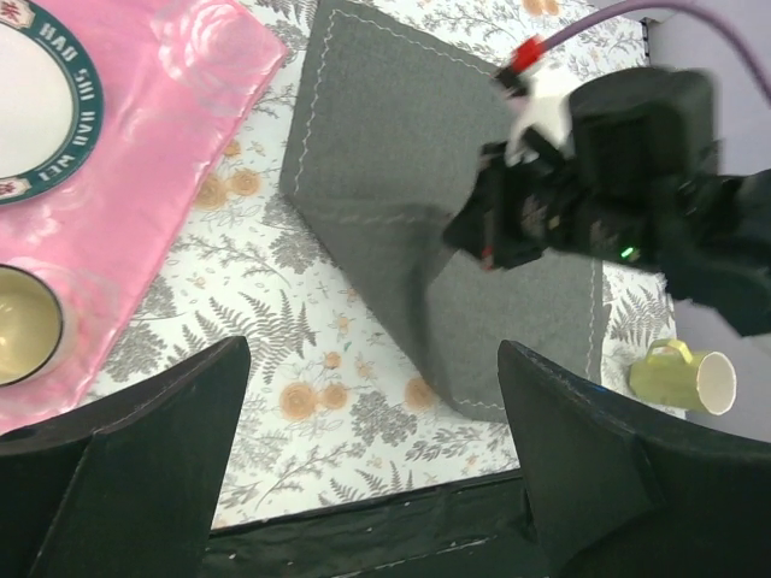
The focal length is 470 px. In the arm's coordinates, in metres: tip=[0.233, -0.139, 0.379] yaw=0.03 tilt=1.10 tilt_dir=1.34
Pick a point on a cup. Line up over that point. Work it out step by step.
Cup: pixel (18, 325)
Going straight down, the gripper lands at: (211, 363)
Gap right in the picture ~ -0.161 m
Gap up in the picture ~ 0.029 m
Picture right, in the arm's axes = (cos(yaw), sin(yaw)) = (cos(0.03), sin(0.03)) = (1.000, 0.030)
Picture up, in the arm's axes = (-sin(yaw), cos(yaw)) = (-0.030, 1.000)
Move = gap right * picture right + gap up * picture up = -0.161 * (1.000, 0.030) + 0.029 * (-0.030, 1.000) = (-0.162, 0.024) m
Goal = tip + move = (0.233, -0.139) + (-0.162, 0.024) = (0.071, -0.115) m
Distance to move = sqrt((-0.162)**2 + 0.024**2) = 0.164 m
Already lined up (within 0.02 m)? 0.164 >= 0.02, so no
